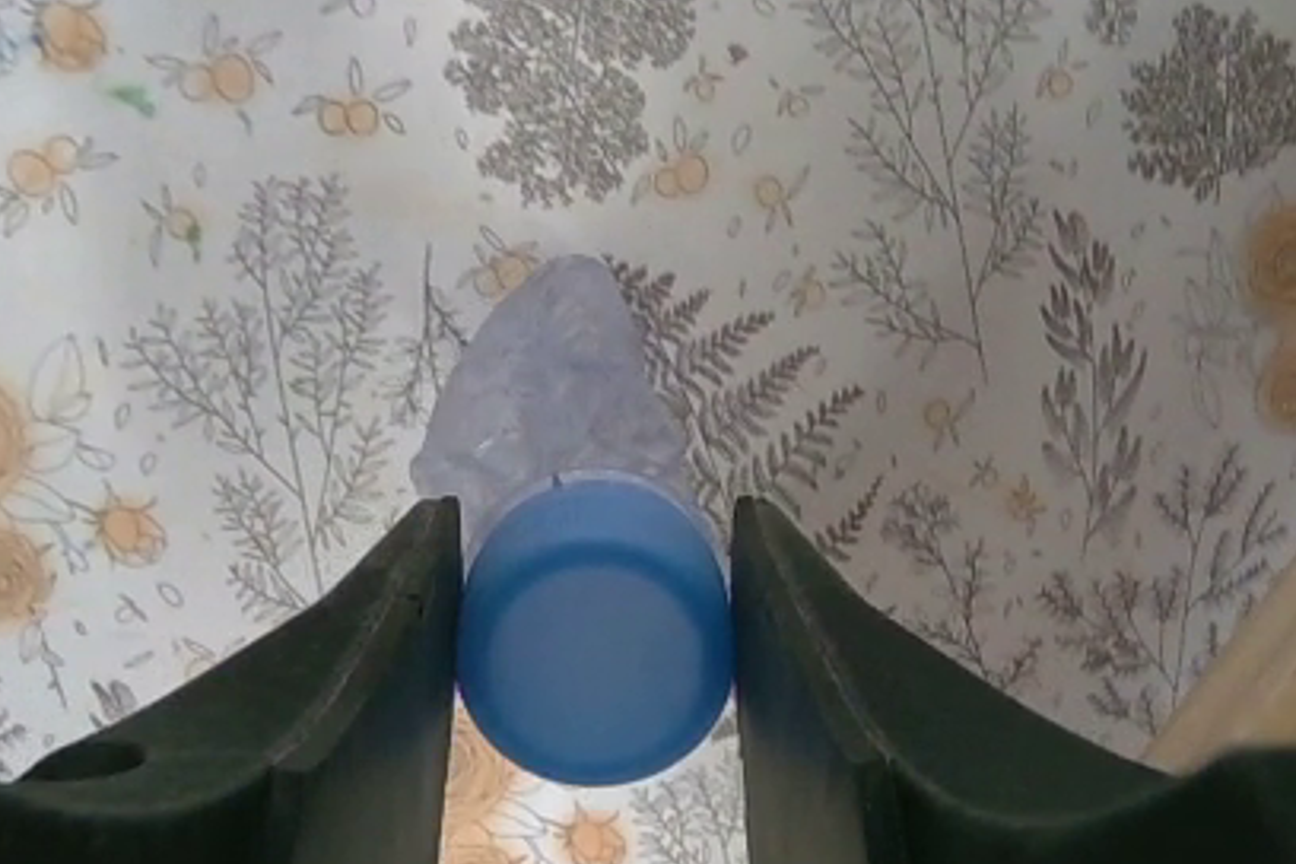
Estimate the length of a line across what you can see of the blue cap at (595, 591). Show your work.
Actual span ≈ 3.4 cm
Endpoints: (595, 481), (595, 783)
Apparent span = 783 - 481 = 302 px
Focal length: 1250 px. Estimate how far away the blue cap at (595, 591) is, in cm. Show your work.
Distance = focal length · actual span / apparent span = 1250 · 3.4 / 302 = 14.1 cm
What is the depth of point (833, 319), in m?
0.38
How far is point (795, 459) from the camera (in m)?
0.39
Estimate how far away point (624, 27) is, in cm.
35.8
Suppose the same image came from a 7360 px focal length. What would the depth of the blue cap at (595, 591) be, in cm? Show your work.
Distance = focal length · actual span / apparent span = 7360 · 3.4 / 302 = 82.9 cm
